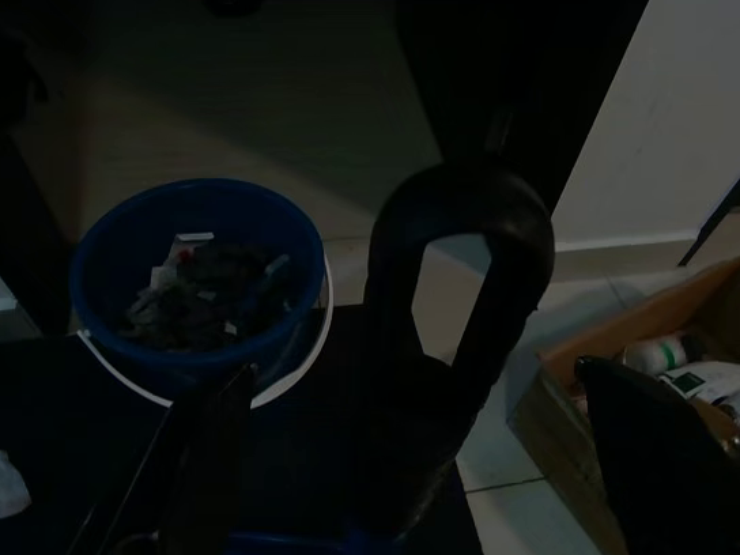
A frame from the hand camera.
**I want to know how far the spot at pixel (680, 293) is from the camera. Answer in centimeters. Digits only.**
71.9

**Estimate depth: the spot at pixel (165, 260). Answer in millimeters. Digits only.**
655

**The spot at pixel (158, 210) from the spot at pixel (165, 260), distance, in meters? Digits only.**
0.066

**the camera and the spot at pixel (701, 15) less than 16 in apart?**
no

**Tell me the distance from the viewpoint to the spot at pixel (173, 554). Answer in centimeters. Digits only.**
6.9

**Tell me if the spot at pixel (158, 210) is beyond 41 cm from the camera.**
yes

